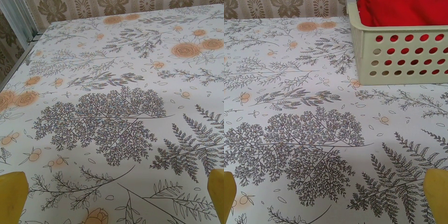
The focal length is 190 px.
1. Measure how far the basket seen at x=413, y=73 sits above or below the gripper's centerline in the wrist view. (Unit: mm) No need to be exact. Number only. Positive means down.
-11
2. I'm trying to aim at the t-shirt seen at x=413, y=7 — tell me the sideways and up/down shift. (Unit: mm) No need to be exact. Number only. Positive means right and down.
(+115, -86)
3. Which side of the fingers is the basket seen at x=413, y=73 on, and how far over? (Unit: mm) No need to be exact. Number only. Count right as positive.
+106
4. Tell me whether the jaws would still fall short of the basket seen at x=413, y=73 once pushed 89 mm along their axis. True or false?
True
5. Need depth of the t-shirt seen at x=413, y=7 from the camera. (Unit: mm) No need to be exact. Number only.
250
